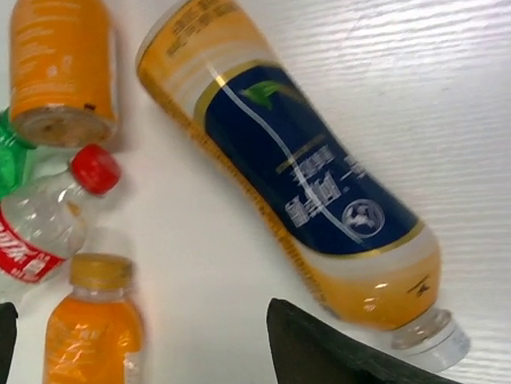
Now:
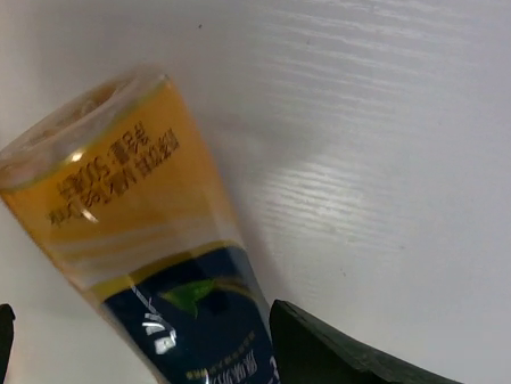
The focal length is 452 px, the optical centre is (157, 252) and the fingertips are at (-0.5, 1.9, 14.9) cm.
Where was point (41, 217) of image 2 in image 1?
[163, 55]
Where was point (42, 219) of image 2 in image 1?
[164, 57]
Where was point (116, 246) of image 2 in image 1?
[209, 58]
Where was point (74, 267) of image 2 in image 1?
[183, 90]
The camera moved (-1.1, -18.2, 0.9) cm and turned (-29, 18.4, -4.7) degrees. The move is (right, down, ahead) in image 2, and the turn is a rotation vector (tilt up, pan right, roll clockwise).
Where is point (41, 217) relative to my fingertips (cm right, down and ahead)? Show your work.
Same point in image 1: (163, 55)
Lens distortion: small
Corrected for the turn = (163, 55) rotated by (29, -18.4, 4.7) degrees = (12, -373)
Disparity in y = -373 - 217 = -590 px
Pixels from centre = -373 - 252 = -625 px
Depth = (focal length * move down - pixels from centre * move ahead) / disparity = (452 * (-18.2) - (-625) * 0.9) / (-590) = (-8226.4 - (-562.5)) / (-590) = -7663.9 / (-590) = 13.0 cm
Right of the camera = (x - centre x) * depth / focal length = (41 - 157) * 13.0 / 452 = -3.3 cm
Down from the camera = (y - centre y) * depth / focal length = (217 - 252) * 13.0 / 452 = -1.0 cm
From the fingertips = (right, down, depth) - fingertips = (-3.3, -1.0, 13.0) - (-0.5, 1.9, 14.9) = (-2.8, -2.9, -1.9) cm
Would the fingertips close on that exact spot? no
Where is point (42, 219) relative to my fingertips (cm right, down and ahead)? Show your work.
Same point in image 1: (164, 57)
Lens distortion: small
Corrected for the turn = (164, 57) rotated by (29, -18.4, 4.7) degrees = (14, -368)
Disparity in y = -368 - 219 = -587 px
Pixels from centre = -368 - 252 = -620 px
Depth = (focal length * move down - pixels from centre * move ahead) / disparity = (452 * (-18.2) - (-620) * 0.9) / (-587) = (-8226.4 - (-558)) / (-587) = -7668.4 / (-587) = 13.1 cm
Right of the camera = (x - centre x) * depth / focal length = (42 - 157) * 13.1 / 452 = -3.3 cm
Down from the camera = (y - centre y) * depth / focal length = (219 - 252) * 13.1 / 452 = -1.0 cm
From the fingertips = (right, down, depth) - fingertips = (-3.3, -1.0, 13.1) - (-0.5, 1.9, 14.9) = (-2.8, -2.9, -1.8) cm
Would the fingertips close on that exact spot? no
